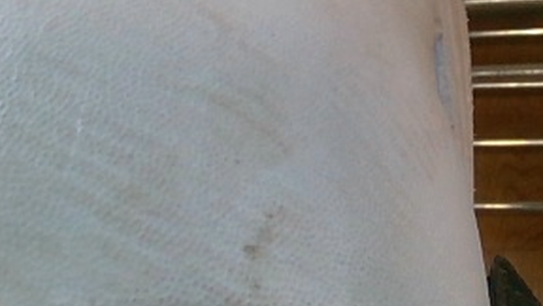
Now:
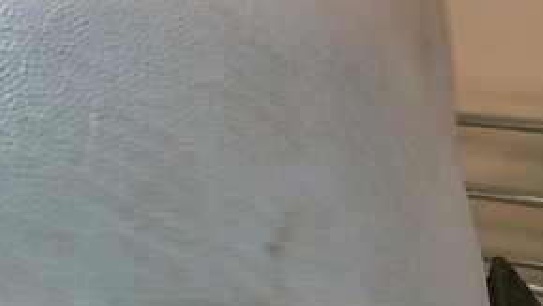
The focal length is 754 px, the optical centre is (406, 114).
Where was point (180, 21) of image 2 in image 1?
moved
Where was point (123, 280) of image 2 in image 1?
moved
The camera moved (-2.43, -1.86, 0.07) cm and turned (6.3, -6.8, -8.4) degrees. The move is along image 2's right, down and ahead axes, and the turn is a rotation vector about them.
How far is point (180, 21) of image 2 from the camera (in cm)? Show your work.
Same point in image 1: it moved, so can't triangulate
Depth ≈ 6.3 cm
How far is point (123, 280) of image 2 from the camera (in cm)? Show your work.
Same point in image 1: it moved, so can't triangulate
Depth ≈ 5.6 cm
